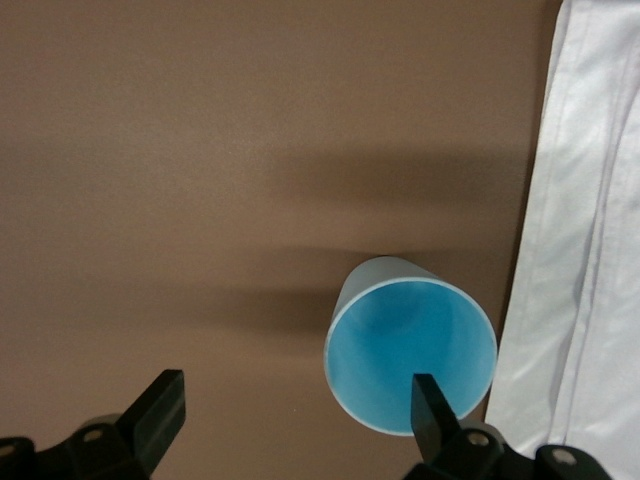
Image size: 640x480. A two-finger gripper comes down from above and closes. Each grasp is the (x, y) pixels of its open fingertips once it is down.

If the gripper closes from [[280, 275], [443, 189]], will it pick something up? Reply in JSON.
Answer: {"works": false, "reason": "misses"}

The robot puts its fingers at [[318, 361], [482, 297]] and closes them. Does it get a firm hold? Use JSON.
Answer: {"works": true}

